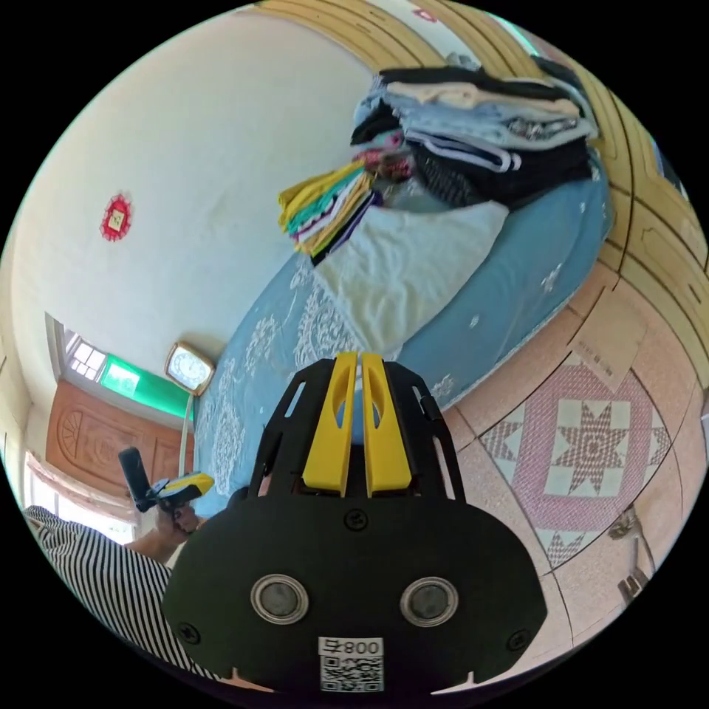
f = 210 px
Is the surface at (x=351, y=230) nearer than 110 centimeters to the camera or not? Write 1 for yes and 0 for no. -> 1
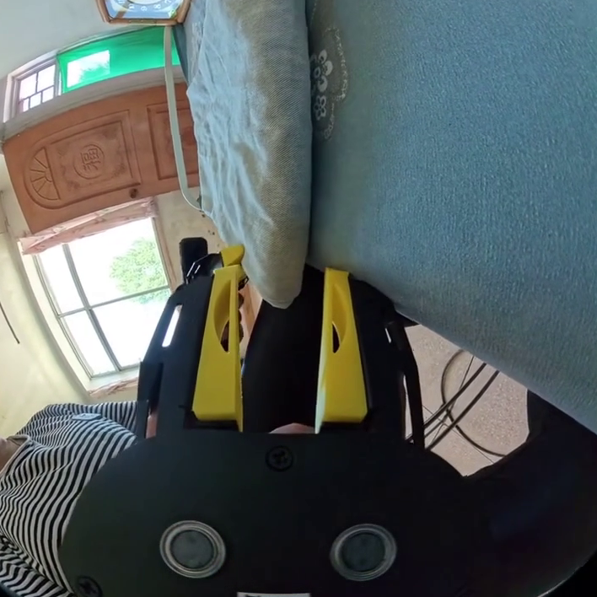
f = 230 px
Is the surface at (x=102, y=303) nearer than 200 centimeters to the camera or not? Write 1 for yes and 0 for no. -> 0
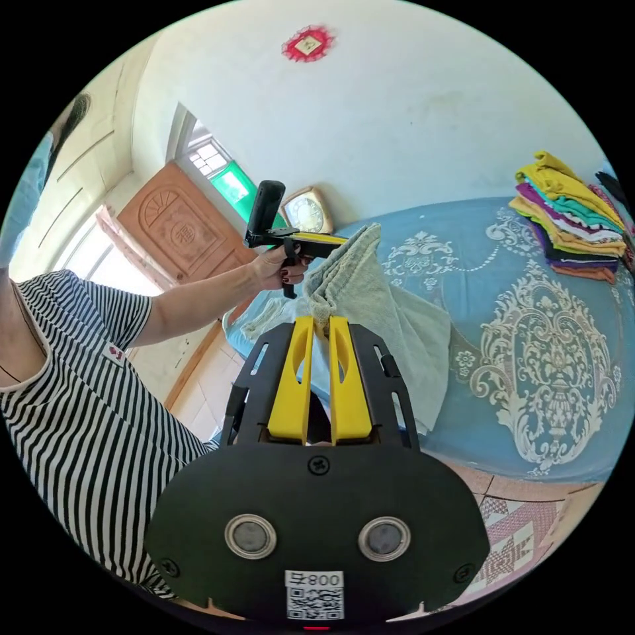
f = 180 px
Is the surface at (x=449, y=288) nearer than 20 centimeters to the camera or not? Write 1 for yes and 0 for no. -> 0
